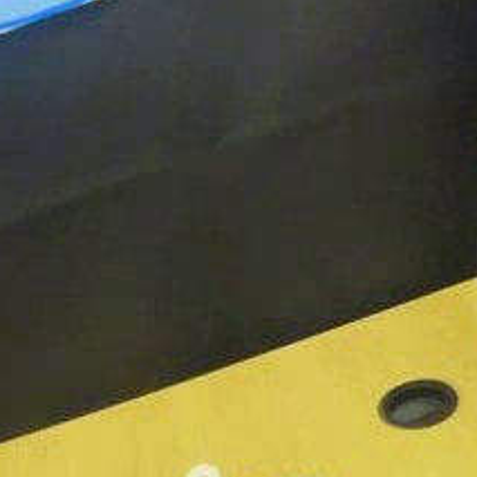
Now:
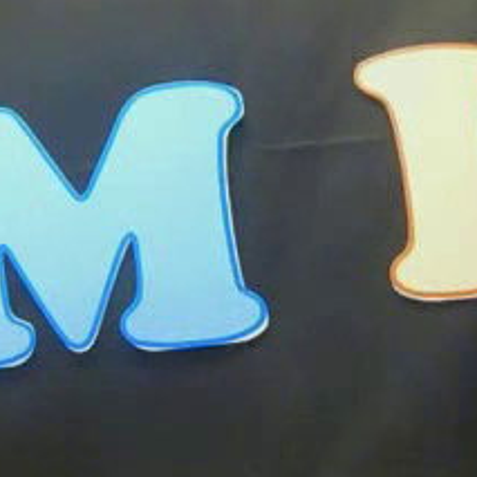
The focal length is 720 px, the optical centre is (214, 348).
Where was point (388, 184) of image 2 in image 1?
out of view
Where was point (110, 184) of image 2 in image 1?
out of view
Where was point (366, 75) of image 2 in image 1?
out of view
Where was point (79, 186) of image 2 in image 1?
out of view
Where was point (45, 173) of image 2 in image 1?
out of view
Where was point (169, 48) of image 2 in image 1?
out of view
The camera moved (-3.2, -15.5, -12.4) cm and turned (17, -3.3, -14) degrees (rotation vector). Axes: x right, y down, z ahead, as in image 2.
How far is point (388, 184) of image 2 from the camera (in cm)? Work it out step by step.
Match in image 1: out of view, so can't triangulate
Depth by eye ≈ 72.6 cm
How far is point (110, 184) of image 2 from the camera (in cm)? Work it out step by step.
Match in image 1: out of view, so can't triangulate
Depth by eye ≈ 71.9 cm
